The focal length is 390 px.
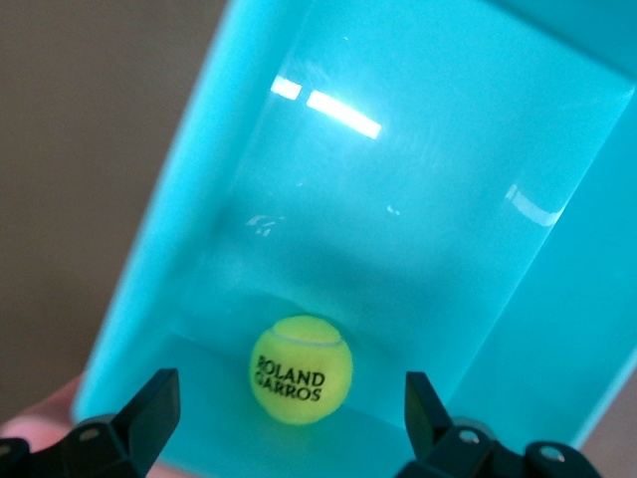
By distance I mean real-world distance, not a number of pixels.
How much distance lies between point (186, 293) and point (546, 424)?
9.58 inches

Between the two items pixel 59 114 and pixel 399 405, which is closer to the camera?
pixel 59 114

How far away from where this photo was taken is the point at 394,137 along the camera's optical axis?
26.2cm

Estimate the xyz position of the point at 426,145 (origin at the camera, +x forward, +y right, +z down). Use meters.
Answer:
(0.263, 0.072, -0.065)

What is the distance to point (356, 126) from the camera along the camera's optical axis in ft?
0.849

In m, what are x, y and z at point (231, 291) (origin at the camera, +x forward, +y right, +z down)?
(0.279, -0.065, 0.037)

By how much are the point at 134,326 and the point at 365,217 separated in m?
0.160

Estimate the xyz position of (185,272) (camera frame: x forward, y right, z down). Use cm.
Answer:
(25.8, -9.1, 2.1)

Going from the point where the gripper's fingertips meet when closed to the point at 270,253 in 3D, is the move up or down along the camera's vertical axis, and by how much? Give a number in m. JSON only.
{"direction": "up", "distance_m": 0.051}

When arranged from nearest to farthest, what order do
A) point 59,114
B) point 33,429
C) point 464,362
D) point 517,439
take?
point 33,429, point 517,439, point 59,114, point 464,362

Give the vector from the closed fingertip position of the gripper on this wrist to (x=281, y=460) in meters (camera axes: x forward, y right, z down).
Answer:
(0.064, -0.013, 0.071)

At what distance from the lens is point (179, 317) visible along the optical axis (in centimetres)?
28.1

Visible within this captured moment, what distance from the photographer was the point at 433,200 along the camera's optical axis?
0.890 ft

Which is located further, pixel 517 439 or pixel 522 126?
pixel 522 126

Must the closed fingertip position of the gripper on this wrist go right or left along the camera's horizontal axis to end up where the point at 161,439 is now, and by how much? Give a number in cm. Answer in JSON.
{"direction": "left", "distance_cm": 4.5}

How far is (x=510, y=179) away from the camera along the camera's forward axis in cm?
27.0

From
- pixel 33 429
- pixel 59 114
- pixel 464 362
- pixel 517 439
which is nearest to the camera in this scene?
pixel 33 429

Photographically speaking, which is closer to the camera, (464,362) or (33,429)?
(33,429)

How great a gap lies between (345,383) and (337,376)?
11 millimetres

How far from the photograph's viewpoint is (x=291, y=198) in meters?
0.267

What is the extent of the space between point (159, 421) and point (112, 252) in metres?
0.174

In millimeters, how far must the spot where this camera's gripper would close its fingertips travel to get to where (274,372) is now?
75

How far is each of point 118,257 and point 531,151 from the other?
11.77 inches

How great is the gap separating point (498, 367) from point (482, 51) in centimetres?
21.6

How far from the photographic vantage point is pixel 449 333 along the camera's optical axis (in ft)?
0.956

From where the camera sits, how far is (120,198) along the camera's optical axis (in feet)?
0.864

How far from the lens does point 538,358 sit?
24.3 cm
